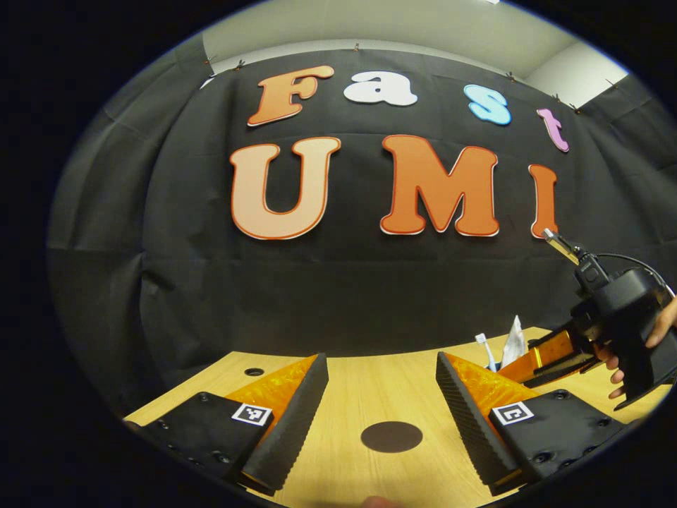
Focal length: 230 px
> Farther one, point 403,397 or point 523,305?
point 523,305
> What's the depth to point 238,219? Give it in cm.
approx. 59.2 centimetres
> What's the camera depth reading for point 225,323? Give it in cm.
approx. 61.8 centimetres
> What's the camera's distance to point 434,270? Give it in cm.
approx. 58.5 centimetres
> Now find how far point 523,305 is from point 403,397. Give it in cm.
approx. 58.4 centimetres
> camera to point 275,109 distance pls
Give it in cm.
approx. 57.7 centimetres
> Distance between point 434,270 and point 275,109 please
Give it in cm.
approx. 76.6 centimetres
